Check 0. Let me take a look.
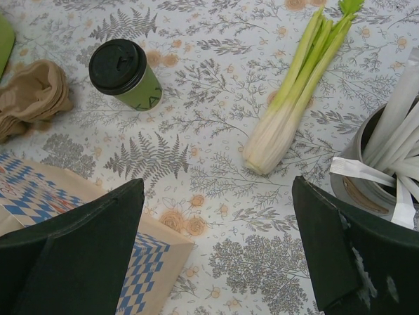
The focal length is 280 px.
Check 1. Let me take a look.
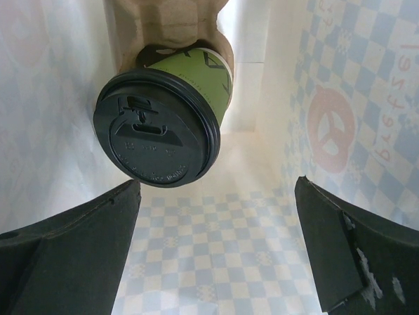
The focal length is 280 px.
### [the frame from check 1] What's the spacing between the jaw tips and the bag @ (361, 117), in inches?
3.2 inches.

